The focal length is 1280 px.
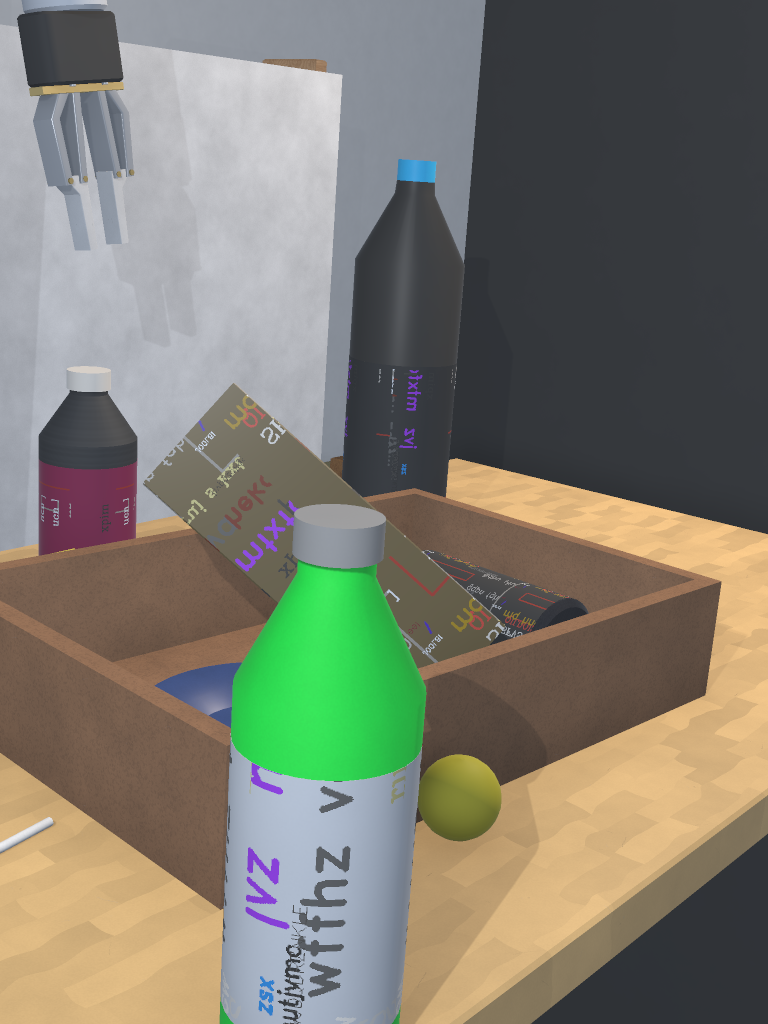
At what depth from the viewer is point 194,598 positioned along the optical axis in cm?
81.2

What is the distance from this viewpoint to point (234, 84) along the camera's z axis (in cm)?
134.1

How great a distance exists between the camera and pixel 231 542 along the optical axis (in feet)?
2.15

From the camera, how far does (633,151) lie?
1215 millimetres

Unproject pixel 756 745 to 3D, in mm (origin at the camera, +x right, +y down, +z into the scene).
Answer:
(213, 133, 731)

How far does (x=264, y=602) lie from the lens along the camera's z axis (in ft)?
2.81

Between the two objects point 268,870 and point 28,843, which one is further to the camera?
point 28,843

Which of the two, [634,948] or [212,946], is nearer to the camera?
[212,946]

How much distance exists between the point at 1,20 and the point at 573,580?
3.23 metres

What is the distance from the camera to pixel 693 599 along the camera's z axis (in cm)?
75.9

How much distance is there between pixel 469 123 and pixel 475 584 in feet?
16.05

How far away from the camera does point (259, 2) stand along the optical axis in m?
4.26

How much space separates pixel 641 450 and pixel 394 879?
887 millimetres

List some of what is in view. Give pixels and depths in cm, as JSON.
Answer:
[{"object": "ball", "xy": [459, 797], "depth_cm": 58.4}]

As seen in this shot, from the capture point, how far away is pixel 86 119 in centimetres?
100.1

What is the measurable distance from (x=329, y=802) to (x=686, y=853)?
269 mm

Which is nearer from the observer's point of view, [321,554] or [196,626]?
[321,554]

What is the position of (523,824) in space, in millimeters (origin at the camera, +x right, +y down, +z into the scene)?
(68, 152, 623)
